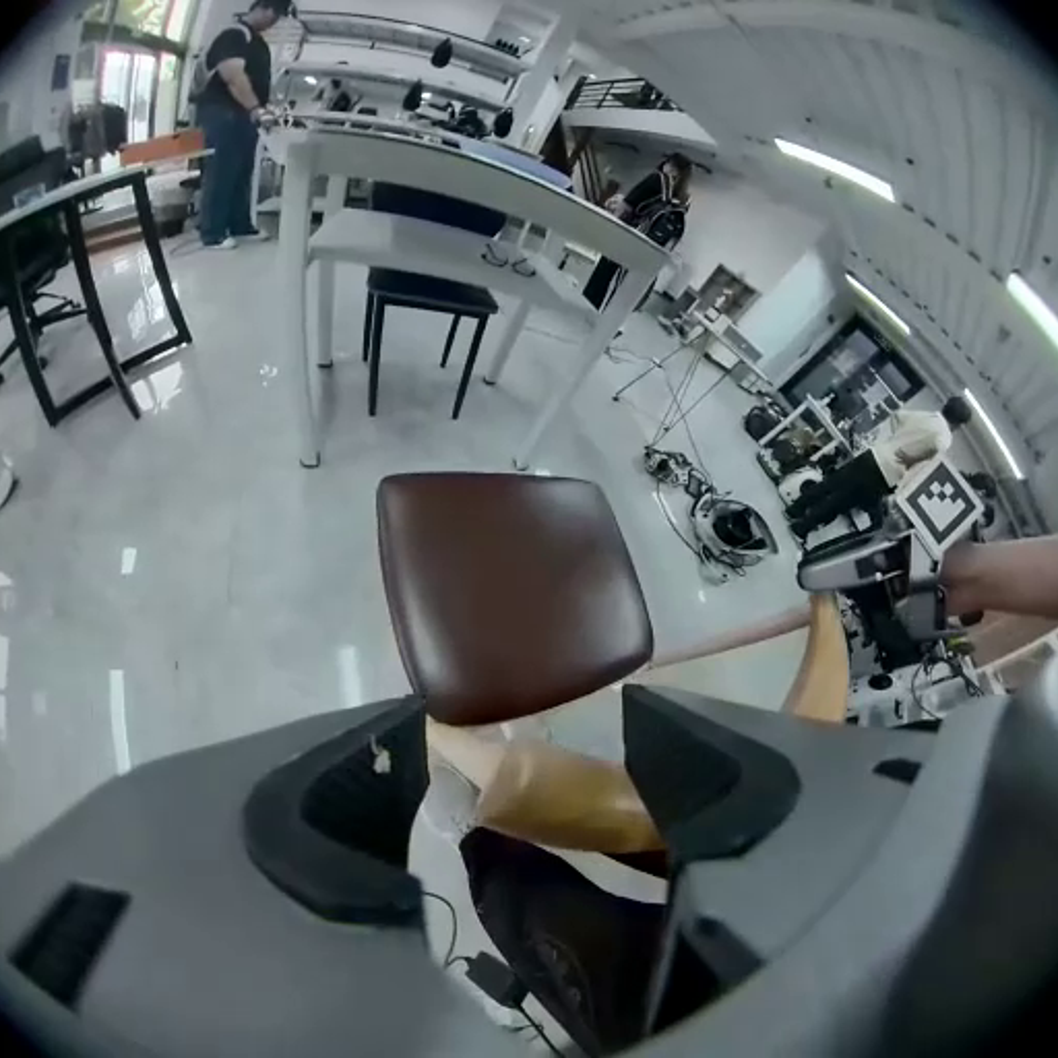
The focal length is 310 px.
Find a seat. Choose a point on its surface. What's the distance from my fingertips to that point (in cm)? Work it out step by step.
Where the fingertips would meet: pixel (543, 680), depth ≈ 11.0 cm
Seat: pixel (519, 612), depth ≈ 37.7 cm
Ahead = object depth - fingertip depth = 37.7 - 11.0 = 26.7 cm
Right of the fingertips ≈ -1.1 cm
Down from the fingertips ≈ 4.0 cm
Straight-line distance = sqrt(ahead^2 + right^2 + down^2) = sqrt(26.7^2 + (-1.1)^2 + 4.0^2) = 27.0 cm
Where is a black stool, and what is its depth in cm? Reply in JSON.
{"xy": [389, 288], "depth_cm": 66.4}
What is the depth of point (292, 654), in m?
0.573
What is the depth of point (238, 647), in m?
0.524
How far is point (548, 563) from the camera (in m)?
0.429
